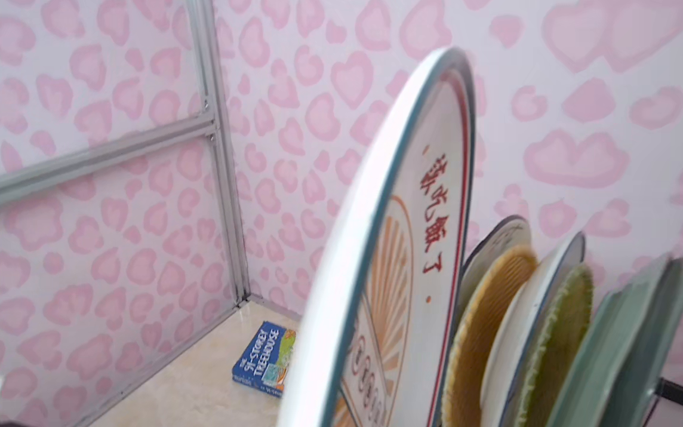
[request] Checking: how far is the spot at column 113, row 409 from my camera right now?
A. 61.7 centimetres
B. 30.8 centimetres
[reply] A.
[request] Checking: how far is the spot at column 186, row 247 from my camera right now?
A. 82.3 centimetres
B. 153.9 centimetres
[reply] A.
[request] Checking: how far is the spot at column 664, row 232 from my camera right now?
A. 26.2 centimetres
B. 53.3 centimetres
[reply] B.
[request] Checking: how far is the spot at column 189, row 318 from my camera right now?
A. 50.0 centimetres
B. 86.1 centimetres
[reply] B.
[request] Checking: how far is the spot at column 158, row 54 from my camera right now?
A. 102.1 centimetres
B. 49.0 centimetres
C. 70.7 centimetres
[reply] C.
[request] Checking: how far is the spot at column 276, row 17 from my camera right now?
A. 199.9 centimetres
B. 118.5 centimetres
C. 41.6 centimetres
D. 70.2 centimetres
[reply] D.
